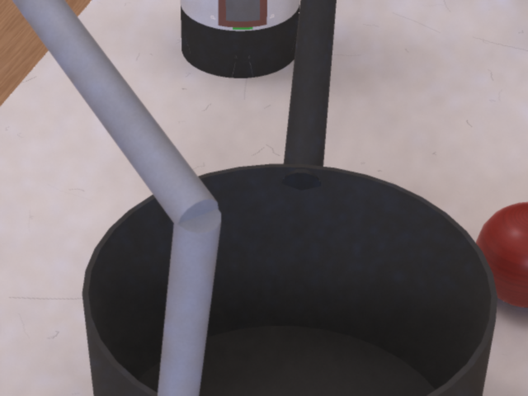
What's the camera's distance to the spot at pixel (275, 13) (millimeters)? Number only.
1056
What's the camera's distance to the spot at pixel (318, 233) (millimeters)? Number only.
816
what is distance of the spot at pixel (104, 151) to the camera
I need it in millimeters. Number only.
1002
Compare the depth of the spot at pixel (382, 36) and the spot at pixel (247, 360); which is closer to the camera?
spot at pixel (247, 360)
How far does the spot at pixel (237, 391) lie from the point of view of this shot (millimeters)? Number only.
813
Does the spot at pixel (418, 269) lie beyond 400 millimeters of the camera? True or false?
True.
